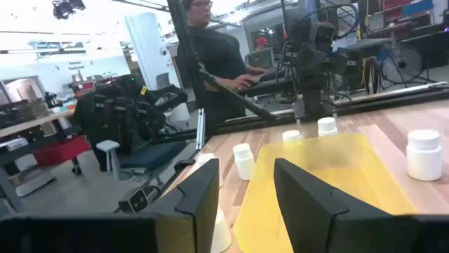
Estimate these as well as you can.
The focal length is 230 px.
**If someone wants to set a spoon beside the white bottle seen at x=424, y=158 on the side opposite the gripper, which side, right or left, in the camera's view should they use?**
Right

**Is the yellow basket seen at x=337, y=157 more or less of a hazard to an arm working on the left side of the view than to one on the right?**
Less

